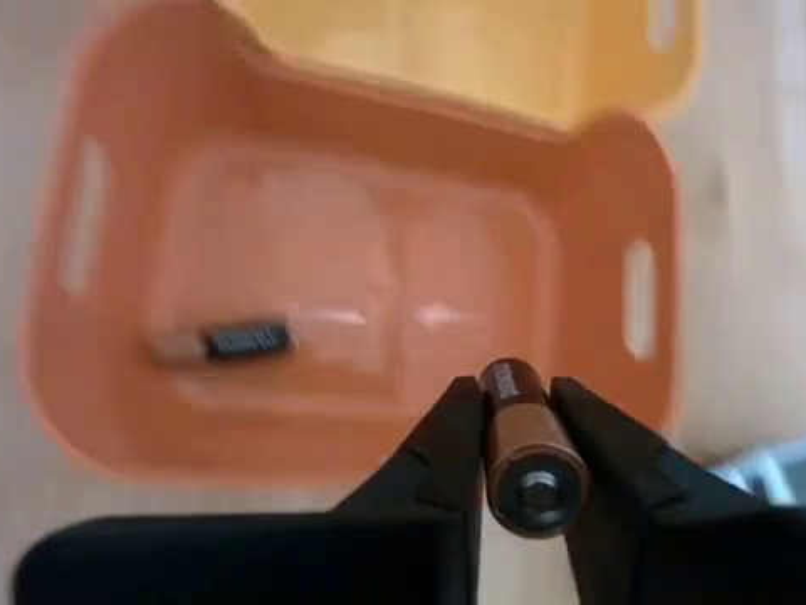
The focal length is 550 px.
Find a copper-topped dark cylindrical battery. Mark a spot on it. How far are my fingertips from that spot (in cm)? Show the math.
Where the fingertips would meet: at (515, 399), depth ≈ 10.9 cm
Copper-topped dark cylindrical battery: at (521, 451), depth ≈ 7.1 cm
Ahead = object depth - fingertip depth = 7.1 - 10.9 = -3.8 cm
Right of the fingertips ≈ -0.3 cm
Down from the fingertips ≈ 0.0 cm
Distance = √(ahead² + right² + down²) = √((-3.8)² + (-0.3)² + 0.0²) = 3.8 cm
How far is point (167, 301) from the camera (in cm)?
20.8
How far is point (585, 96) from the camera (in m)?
0.27
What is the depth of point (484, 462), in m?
0.08
